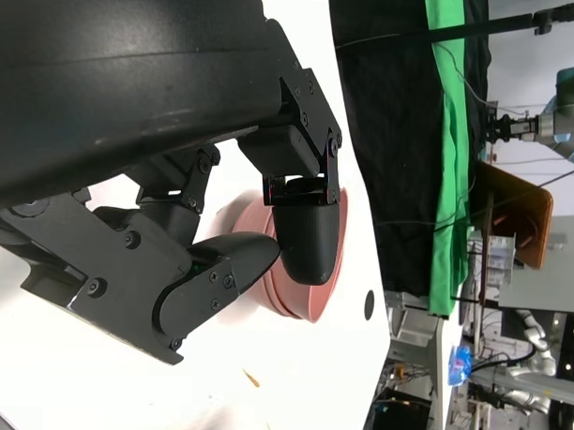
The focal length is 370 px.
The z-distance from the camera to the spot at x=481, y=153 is 132 cm.
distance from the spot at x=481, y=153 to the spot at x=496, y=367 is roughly 198 cm
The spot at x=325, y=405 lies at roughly 58 cm from the camera.
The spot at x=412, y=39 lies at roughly 78 cm from the camera.
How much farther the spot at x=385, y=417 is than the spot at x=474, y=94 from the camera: 142 cm.
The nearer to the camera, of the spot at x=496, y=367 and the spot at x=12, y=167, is the spot at x=12, y=167.
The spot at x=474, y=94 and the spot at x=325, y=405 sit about 97 cm from each other.
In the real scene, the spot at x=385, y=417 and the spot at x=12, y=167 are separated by 290 cm, point to point.
